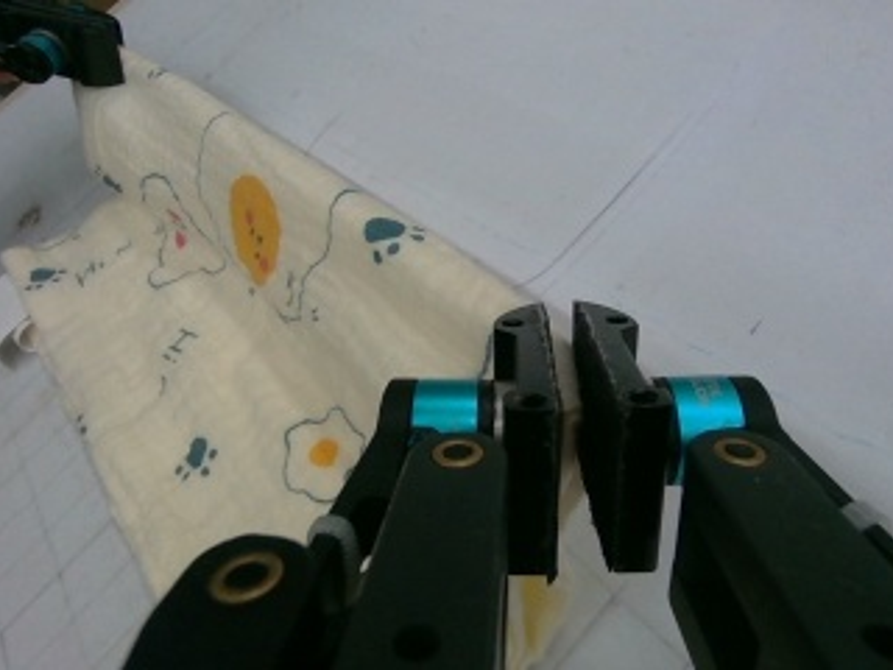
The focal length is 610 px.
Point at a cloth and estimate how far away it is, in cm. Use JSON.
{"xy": [244, 294], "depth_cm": 22.9}
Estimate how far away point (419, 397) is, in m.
0.086
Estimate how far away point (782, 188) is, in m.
0.169
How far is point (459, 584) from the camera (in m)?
0.051
